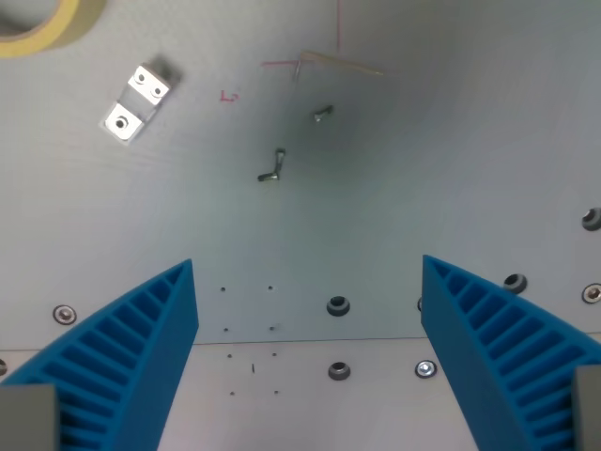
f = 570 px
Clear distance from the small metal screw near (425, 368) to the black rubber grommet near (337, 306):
8cm
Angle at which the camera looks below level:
68 degrees
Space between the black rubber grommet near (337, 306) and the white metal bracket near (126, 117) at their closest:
19cm
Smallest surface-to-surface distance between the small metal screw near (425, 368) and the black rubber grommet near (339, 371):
5cm
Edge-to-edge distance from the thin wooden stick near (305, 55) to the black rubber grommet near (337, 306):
17cm
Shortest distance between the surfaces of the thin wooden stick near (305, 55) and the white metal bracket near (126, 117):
8cm
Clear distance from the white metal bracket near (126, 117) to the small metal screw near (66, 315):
15cm
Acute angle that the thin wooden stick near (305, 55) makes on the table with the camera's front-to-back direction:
75 degrees
